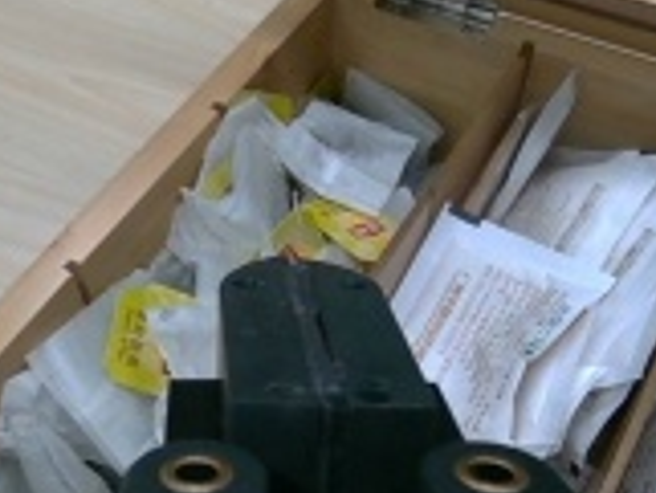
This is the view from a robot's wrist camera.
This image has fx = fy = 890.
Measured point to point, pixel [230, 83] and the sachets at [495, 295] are 10 centimeters apart.
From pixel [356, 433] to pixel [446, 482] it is 1 centimeter.
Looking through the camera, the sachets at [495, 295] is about 24 centimeters away.
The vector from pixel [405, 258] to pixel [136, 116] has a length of 17 centimeters.
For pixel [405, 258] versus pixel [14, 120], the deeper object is pixel [14, 120].
